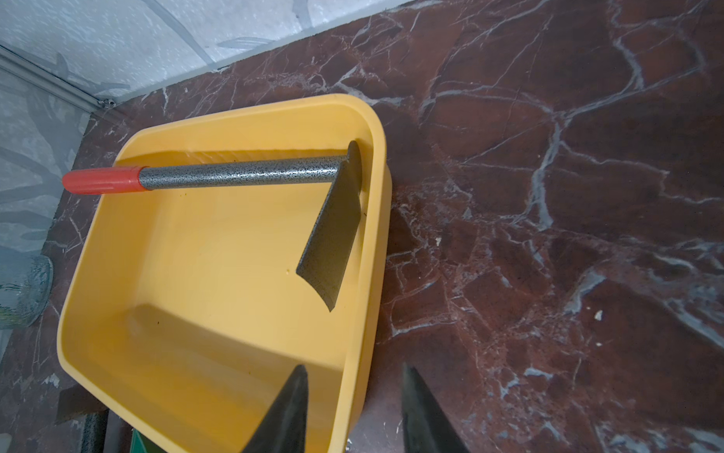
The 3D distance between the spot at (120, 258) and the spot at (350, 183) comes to 0.318 m.
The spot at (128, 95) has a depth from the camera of 0.552 m.
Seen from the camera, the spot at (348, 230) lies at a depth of 0.203 m.
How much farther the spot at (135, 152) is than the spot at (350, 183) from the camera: 0.110 m.
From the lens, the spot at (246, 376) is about 0.243 m away.
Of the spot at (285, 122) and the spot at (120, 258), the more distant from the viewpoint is the spot at (120, 258).
